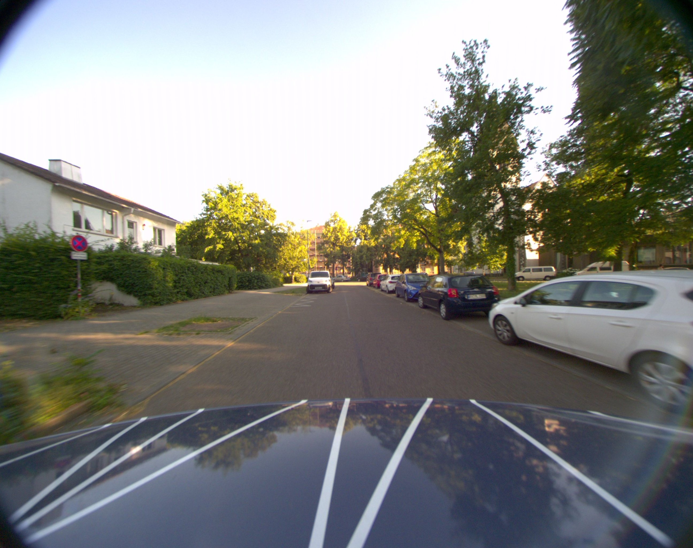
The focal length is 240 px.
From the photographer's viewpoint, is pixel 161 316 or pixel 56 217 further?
pixel 56 217

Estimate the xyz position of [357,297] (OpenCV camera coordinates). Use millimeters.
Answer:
(632, 1386, 15886)

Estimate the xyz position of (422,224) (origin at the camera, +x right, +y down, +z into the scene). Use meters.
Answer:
(7.45, -5.19, 24.18)

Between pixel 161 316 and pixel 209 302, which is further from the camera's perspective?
pixel 209 302

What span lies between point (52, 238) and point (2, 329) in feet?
9.80

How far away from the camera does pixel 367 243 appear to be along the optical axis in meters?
62.6

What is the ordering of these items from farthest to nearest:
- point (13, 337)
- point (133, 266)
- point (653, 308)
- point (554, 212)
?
point (554, 212), point (133, 266), point (13, 337), point (653, 308)

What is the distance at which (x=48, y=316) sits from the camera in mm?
8241

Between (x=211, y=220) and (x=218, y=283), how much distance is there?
12.0 m

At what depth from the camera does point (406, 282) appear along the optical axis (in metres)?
13.1

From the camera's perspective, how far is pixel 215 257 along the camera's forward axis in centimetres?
2763

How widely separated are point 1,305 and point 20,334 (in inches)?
102

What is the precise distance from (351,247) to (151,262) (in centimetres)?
5505

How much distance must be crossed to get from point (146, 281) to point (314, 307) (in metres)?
7.77

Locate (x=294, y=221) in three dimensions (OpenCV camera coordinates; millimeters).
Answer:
(-8888, -9197, 40748)

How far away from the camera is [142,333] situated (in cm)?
691

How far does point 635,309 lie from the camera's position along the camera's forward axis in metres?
2.93

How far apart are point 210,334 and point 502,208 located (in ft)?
52.3

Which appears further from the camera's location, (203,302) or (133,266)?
(203,302)

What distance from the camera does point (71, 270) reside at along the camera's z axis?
27.9ft

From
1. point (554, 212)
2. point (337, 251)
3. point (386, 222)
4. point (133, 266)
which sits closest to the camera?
point (133, 266)

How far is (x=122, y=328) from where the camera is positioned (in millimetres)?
7537

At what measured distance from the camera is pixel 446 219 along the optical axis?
16734 millimetres
